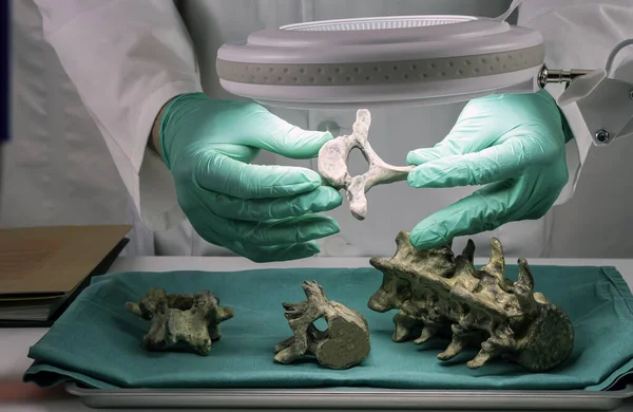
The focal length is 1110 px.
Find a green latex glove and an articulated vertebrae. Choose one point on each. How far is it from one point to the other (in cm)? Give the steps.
Green latex glove: at (241, 184), depth ≈ 76.5 cm
Articulated vertebrae: at (472, 305), depth ≈ 74.3 cm
Difference across the image ≈ 17.6 cm
Depth difference = 76.5 - 74.3 = 2.2 cm
Distance = sqrt(difference across the image^2 + depth difference^2) = sqrt(17.6^2 + 2.2^2) = 17.7 cm
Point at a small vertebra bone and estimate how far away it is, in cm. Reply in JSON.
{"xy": [361, 182], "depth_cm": 76.9}
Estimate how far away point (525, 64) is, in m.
0.619
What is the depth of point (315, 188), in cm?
77.0
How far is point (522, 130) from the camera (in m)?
0.784
